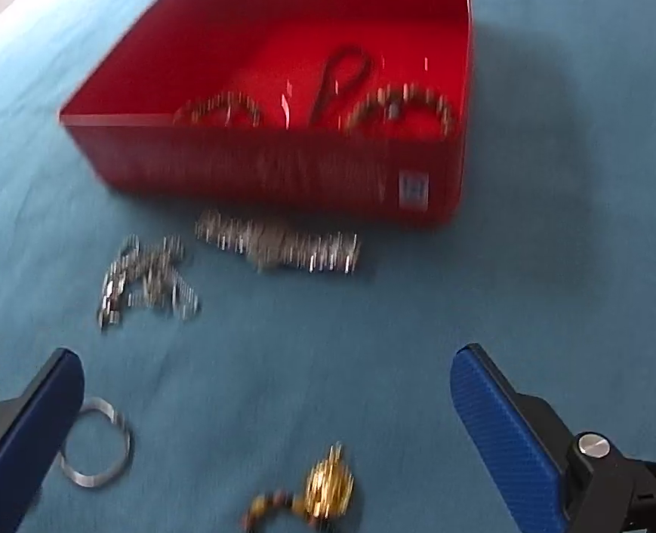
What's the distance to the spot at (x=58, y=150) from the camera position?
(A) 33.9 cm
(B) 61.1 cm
(A)
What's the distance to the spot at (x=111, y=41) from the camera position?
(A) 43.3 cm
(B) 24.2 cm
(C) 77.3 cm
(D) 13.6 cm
(A)
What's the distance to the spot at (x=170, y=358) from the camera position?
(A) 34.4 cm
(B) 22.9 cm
(B)
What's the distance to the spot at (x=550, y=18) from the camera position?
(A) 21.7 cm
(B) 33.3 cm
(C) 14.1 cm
(B)
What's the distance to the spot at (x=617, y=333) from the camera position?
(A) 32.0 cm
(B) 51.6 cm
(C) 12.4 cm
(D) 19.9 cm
(D)
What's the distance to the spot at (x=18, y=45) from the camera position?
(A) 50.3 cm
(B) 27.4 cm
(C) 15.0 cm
(A)
